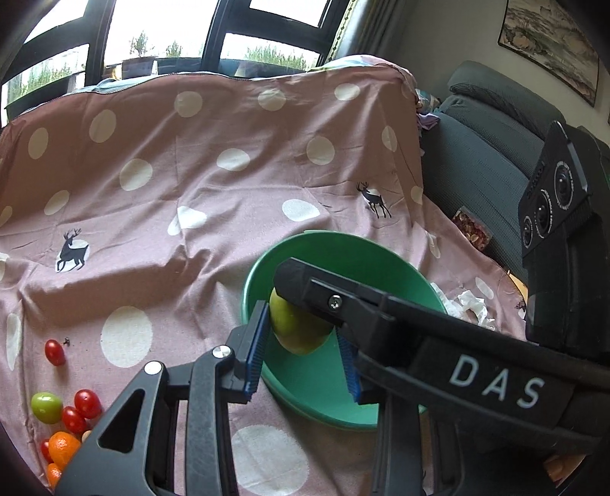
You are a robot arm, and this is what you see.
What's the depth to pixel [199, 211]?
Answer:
324 millimeters or so.
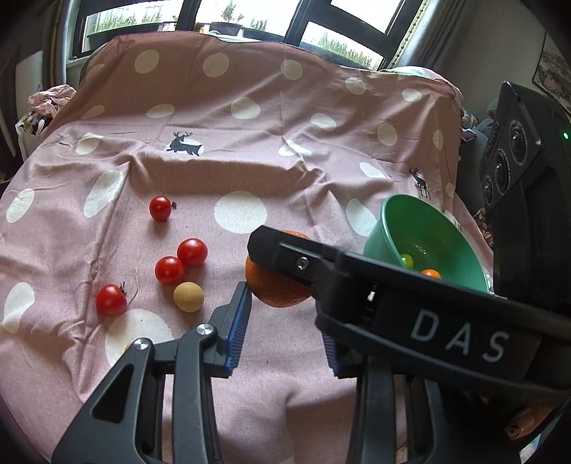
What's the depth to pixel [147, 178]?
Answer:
232 millimeters or so.
